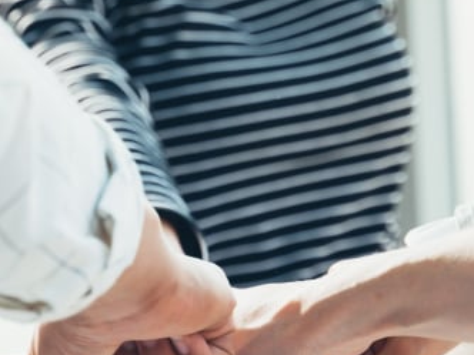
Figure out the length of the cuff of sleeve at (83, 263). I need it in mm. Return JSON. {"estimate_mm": 115}
